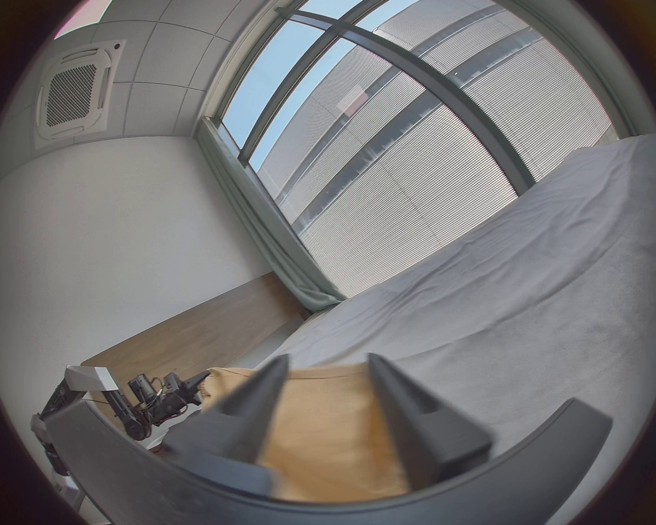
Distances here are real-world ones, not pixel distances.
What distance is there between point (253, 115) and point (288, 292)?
1.719 meters

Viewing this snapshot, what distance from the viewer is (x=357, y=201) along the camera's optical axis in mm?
1055

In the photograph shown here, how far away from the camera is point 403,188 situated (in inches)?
35.39

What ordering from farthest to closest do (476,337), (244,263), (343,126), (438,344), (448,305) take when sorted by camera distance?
(244,263)
(343,126)
(448,305)
(438,344)
(476,337)

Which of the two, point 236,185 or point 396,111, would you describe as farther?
point 236,185

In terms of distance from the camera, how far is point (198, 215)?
1232 mm

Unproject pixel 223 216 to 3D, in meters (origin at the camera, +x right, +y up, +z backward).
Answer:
(-0.913, 0.405, -1.397)

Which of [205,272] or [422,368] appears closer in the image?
[422,368]

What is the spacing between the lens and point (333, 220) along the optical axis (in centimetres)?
117.3

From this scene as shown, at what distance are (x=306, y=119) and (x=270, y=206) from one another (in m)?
0.713

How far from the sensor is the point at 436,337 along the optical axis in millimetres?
277

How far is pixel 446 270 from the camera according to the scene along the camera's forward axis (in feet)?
1.687

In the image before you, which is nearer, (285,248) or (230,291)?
(230,291)

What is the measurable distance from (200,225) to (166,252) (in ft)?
1.171

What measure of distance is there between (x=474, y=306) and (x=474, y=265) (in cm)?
19.4

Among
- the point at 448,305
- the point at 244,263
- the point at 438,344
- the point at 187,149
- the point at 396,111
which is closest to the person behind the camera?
the point at 438,344

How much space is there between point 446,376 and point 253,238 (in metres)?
1.429

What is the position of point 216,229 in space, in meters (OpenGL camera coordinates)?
(-0.909, 0.272, -1.285)

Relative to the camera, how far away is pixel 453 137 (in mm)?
694

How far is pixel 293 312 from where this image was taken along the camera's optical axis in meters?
1.304

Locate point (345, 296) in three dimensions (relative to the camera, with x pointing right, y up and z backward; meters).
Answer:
(0.127, -0.239, -1.229)

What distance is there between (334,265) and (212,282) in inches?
33.66

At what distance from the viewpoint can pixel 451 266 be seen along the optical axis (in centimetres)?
50.4
